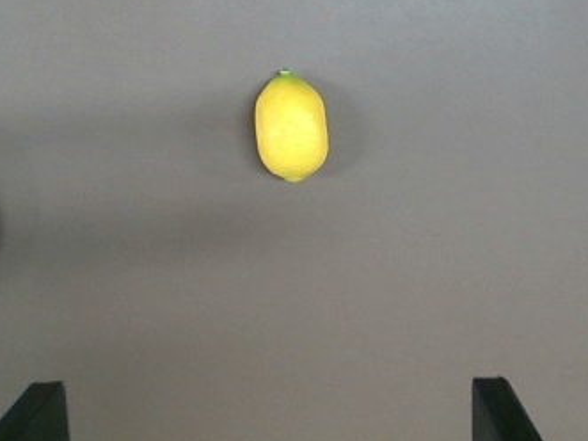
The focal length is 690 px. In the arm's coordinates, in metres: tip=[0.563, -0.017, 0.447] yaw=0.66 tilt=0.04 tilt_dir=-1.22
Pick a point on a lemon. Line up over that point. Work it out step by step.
Lemon: at (290, 121)
Where the gripper would land: (303, 140)
Gap right in the image ≈ -0.011 m
Gap up in the image ≈ 0.015 m
Image right, in the arm's axes = (cos(yaw), sin(yaw)) = (cos(0.66), sin(0.66)) = (0.790, 0.613)
Image up, in the arm's axes = (-sin(yaw), cos(yaw)) = (-0.613, 0.790)
Move = gap right × image right + gap up × image up = -0.011 × (0.790, 0.613) + 0.015 × (-0.613, 0.790) = (-0.018, 0.005) m
New position = tip + move = (0.563, -0.017) + (-0.018, 0.005) = (0.545, -0.012) m
Length of the move = √((-0.018)² + 0.005²) = 0.019 m
Lined up to begin with (within 0.02 m)? 0.019 < 0.02, so yes
